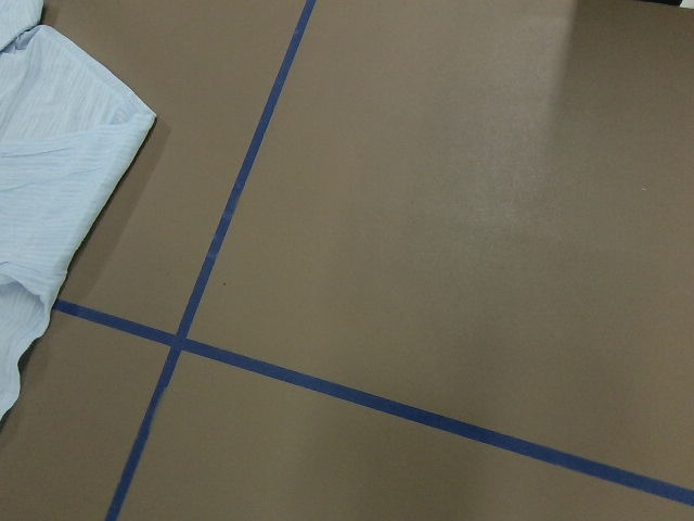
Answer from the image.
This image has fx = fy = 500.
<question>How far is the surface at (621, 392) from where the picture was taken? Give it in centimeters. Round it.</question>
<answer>36 cm</answer>
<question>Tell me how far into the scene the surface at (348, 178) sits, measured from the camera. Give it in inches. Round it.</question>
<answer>17 in</answer>
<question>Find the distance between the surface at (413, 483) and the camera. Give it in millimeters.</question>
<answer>360 mm</answer>
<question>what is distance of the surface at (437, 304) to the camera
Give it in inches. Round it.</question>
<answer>16 in</answer>
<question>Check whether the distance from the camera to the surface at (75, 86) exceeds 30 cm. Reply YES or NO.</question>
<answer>YES</answer>
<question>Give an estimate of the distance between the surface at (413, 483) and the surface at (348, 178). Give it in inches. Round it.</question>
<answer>10 in</answer>
